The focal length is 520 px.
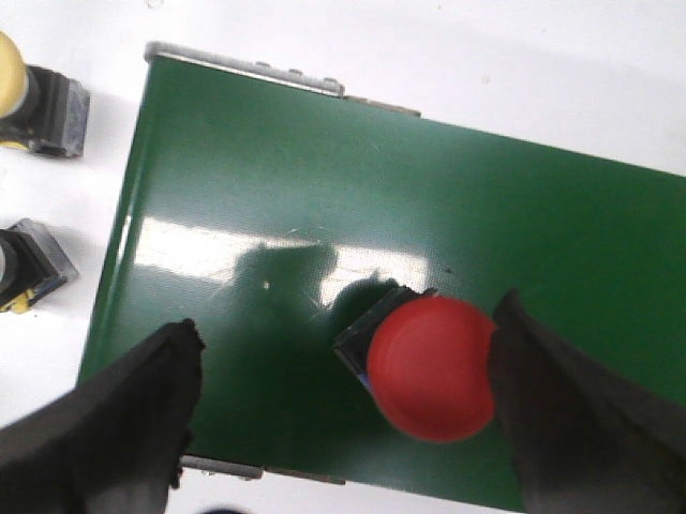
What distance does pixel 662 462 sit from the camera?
2.56 inches

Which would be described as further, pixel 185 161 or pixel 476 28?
pixel 476 28

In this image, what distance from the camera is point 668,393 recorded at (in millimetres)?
219

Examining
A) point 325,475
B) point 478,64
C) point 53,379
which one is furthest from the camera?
point 478,64

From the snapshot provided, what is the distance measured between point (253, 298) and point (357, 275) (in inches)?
1.67

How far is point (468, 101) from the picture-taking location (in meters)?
0.290

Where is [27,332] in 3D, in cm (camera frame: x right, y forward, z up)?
(-15.8, 26.5, -5.0)

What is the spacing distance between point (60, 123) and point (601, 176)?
24.1cm

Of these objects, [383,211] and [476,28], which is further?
[476,28]

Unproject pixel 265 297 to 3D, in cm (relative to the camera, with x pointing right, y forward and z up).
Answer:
(-3.1, 20.9, -2.5)

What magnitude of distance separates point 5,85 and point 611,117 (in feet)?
0.963

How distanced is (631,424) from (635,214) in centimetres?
17.5

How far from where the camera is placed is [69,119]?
0.252 meters

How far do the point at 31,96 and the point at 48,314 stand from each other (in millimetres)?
110

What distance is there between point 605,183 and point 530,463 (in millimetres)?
154

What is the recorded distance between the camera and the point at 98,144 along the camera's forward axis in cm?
27.2

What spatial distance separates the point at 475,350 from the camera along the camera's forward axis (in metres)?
0.137

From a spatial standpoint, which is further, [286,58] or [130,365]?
[286,58]

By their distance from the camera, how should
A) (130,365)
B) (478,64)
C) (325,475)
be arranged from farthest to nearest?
(478,64) > (325,475) > (130,365)

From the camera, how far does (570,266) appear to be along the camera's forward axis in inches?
8.61

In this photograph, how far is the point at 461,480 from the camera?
210 mm

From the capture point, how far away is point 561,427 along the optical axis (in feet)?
0.293

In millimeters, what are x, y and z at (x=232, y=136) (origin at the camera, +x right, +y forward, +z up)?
(-45, 210, 39)
